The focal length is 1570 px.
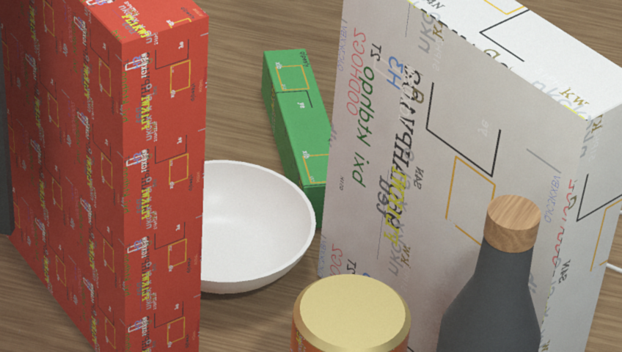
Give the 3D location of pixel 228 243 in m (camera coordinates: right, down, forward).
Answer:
(-0.062, 0.050, 1.174)

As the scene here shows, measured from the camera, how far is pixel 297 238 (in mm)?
1158

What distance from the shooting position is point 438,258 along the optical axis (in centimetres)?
103.2

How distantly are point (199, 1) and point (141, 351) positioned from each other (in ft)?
1.557

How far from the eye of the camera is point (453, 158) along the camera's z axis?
0.979 metres

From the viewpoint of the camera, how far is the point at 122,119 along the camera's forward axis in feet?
2.991

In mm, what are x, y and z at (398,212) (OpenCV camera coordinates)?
(59, 24, 1048)

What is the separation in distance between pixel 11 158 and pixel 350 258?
249mm

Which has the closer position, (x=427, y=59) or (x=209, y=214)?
(x=427, y=59)

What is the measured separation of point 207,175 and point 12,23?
236 millimetres

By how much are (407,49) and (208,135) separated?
341mm

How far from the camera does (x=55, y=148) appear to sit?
40.17 inches

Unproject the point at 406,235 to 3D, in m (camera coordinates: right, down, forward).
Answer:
(0.064, 0.040, 1.051)

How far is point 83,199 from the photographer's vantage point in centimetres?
100.7

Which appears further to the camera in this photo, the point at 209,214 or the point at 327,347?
the point at 209,214

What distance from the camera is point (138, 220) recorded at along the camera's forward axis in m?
0.969

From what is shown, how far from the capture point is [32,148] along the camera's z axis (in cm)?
105.7

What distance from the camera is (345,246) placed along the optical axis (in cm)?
111.4

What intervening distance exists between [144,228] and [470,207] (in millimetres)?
205

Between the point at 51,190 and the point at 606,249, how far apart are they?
36.9 cm
